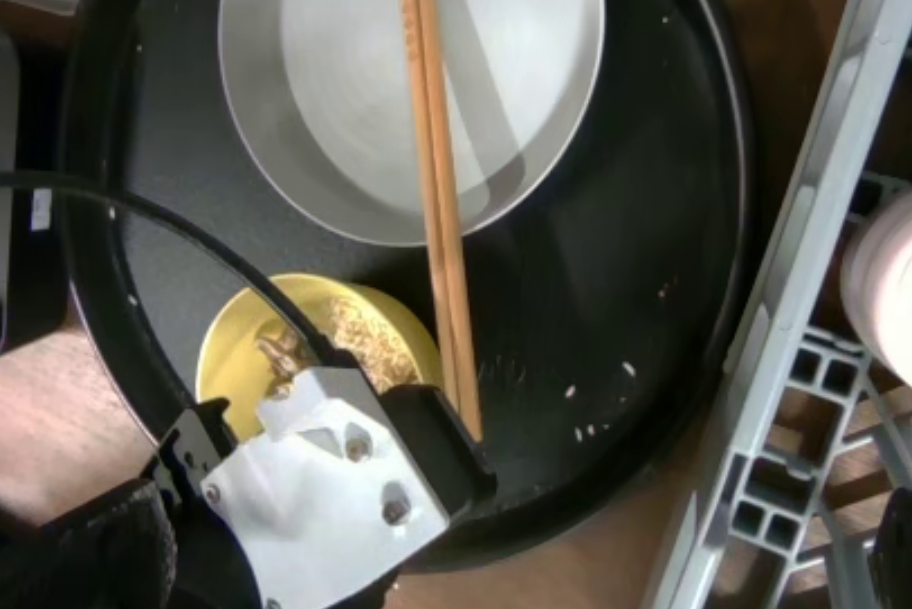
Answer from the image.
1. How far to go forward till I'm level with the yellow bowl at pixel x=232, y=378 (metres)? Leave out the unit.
0.220
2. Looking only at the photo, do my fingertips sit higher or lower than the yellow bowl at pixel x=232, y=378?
Lower
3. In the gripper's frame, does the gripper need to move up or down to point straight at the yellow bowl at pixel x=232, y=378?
down
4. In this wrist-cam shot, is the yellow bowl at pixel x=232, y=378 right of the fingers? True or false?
False
